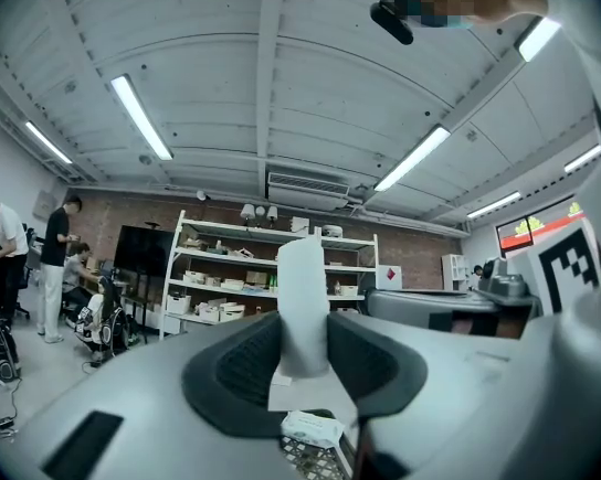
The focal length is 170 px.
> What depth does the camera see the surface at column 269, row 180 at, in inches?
approximately 92.8 in
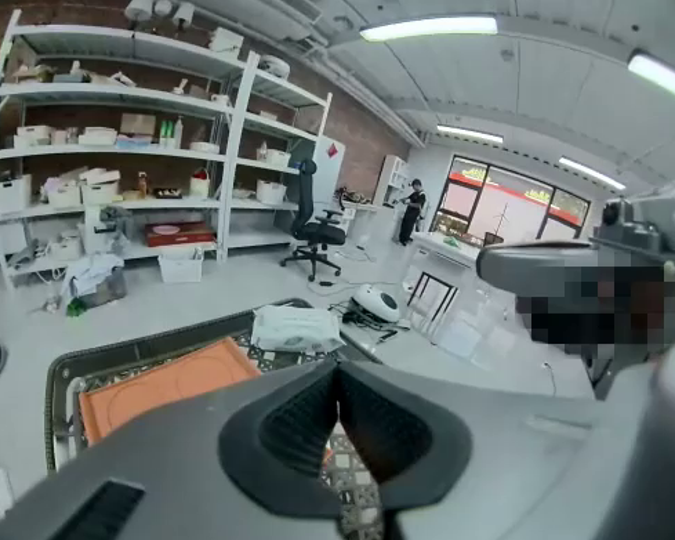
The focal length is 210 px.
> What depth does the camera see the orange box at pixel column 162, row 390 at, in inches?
approximately 8.2 in
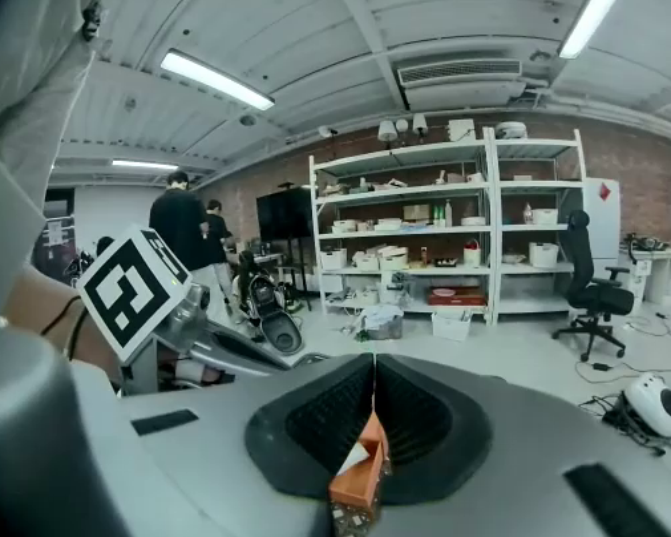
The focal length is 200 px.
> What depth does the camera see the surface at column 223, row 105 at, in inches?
approximately 84.6 in
